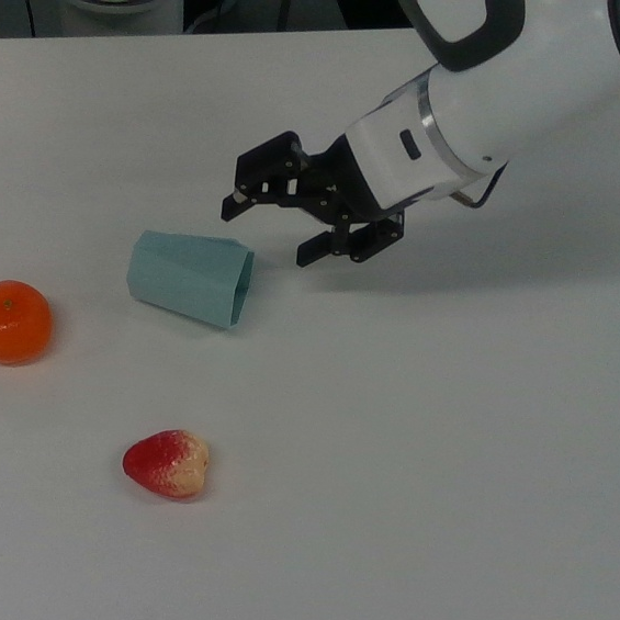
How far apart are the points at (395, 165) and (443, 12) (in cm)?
10.1
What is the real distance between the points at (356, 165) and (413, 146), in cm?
6.7
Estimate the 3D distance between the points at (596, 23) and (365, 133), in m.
0.155
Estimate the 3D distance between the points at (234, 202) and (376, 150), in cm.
17.9
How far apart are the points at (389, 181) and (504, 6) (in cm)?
12.9
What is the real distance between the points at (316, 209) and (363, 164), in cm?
13.3
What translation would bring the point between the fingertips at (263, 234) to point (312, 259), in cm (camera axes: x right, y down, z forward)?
4.4, 2.2, 0.6
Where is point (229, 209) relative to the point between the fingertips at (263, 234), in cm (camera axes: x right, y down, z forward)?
-3.2, -1.5, -3.7
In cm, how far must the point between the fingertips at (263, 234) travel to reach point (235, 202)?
5.6
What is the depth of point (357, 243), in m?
0.863
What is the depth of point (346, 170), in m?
0.750
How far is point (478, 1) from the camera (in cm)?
62.2
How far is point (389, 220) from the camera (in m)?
0.822
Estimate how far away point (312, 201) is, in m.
0.790
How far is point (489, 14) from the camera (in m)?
0.622
